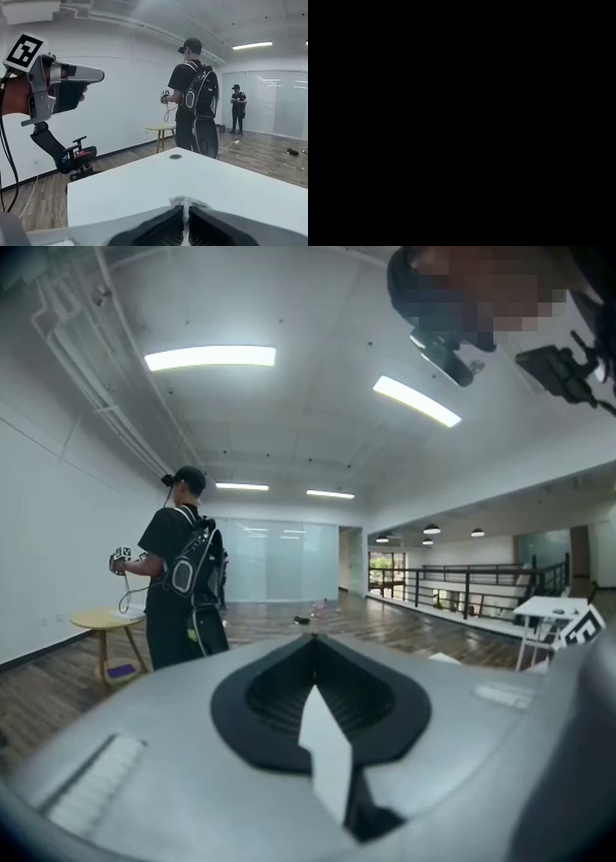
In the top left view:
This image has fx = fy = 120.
1. Say which is more distant from the camera: the spot at x=247, y=125 or the spot at x=125, y=191.
The spot at x=247, y=125
2. Is the spot at x=179, y=121 more remote from the camera than the spot at x=160, y=90? (yes/no)
No
3. Is the spot at x=136, y=131 nearer the camera than the spot at x=253, y=161, or is it the reverse?
The spot at x=253, y=161
4. In this picture, how far from the camera is the spot at x=113, y=115? Roughly is fine.
Around 2.7 m
